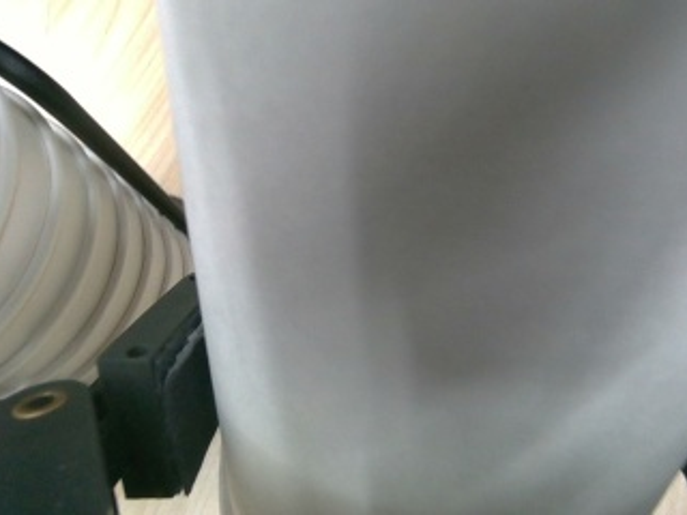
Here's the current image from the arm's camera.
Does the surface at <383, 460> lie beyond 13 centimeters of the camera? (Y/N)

N.

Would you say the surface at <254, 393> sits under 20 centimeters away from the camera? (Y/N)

Y.

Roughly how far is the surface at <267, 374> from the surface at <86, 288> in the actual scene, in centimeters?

Best guess: 9.0 centimeters.

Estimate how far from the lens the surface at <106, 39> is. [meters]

About 0.280 meters.

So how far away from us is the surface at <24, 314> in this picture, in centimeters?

The surface at <24, 314> sits about 11.3 centimeters away.

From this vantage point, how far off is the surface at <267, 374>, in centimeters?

It's roughly 6.2 centimeters from the lens.

